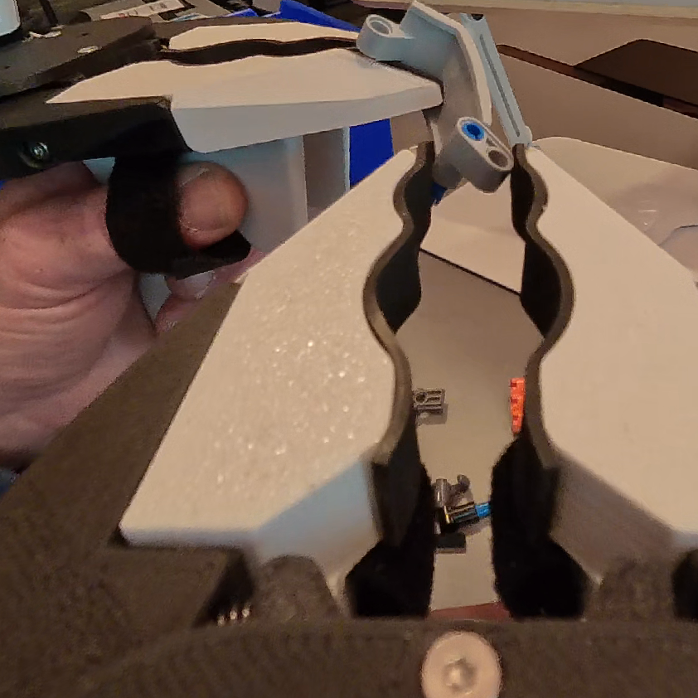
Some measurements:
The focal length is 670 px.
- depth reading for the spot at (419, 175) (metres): 0.117
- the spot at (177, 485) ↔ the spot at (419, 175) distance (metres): 0.067
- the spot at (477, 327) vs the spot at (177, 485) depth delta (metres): 0.287
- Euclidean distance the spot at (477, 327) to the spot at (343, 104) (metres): 0.223
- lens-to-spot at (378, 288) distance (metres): 0.095
